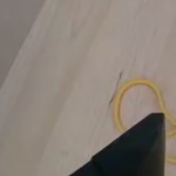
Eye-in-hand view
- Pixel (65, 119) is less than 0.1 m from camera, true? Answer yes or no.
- No.
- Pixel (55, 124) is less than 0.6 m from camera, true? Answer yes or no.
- Yes.
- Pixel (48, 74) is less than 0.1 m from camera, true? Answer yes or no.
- No.
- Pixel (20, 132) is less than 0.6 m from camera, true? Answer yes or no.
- Yes.
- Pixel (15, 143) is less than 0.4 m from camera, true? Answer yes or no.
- Yes.
